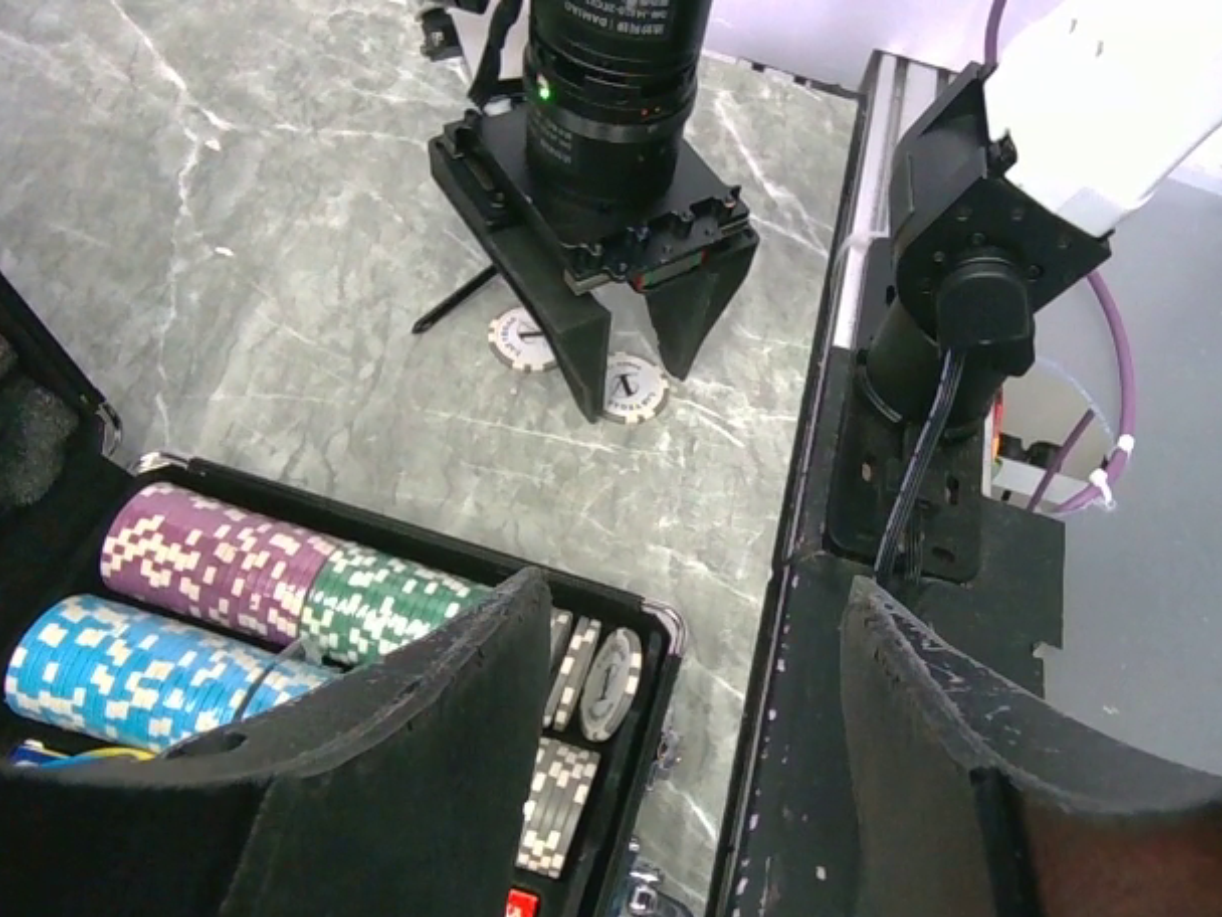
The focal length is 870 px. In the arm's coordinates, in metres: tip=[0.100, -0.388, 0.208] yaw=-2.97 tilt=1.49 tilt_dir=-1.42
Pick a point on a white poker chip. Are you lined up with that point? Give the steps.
White poker chip: pixel (636, 383)
Where the gripper would land if it went straight down: (616, 811)
Gap right in the image ≈ -0.005 m (measured in the arm's xy plane; from this camera angle, the point appears right of the landing spot)
Gap up in the image ≈ 0.199 m
Image right, in the arm's axes = (cos(yaw), sin(yaw)) = (cos(-2.97), sin(-2.97)) = (-0.985, -0.171)
Image up, in the arm's axes = (-sin(yaw), cos(yaw)) = (0.171, -0.985)
Move = gap right × image right + gap up × image up = -0.005 × (-0.985, -0.171) + 0.199 × (0.171, -0.985) = (0.039, -0.195) m
Target = tip + move = (0.100, -0.388) + (0.039, -0.195) = (0.139, -0.583) m
Distance to move = √(0.039² + (-0.195)²) = 0.199 m
Lined up (within 0.02 m)? 0.199 ≥ 0.02, so no
